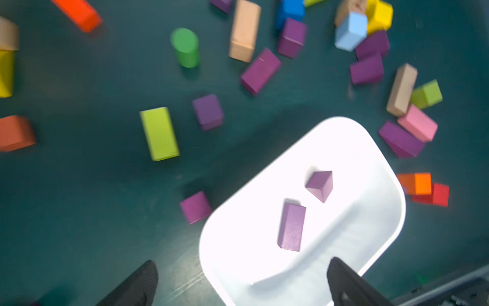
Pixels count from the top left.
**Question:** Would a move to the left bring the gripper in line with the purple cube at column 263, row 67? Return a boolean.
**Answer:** false

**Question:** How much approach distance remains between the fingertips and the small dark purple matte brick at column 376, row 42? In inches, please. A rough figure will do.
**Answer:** That'd be 10 inches.

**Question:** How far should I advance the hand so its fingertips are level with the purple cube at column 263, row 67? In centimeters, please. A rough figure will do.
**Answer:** Approximately 21 centimeters.

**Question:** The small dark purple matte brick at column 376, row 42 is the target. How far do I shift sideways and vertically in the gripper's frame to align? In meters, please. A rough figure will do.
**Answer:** The gripper should go 0.21 meters to the right and 0.13 meters up.

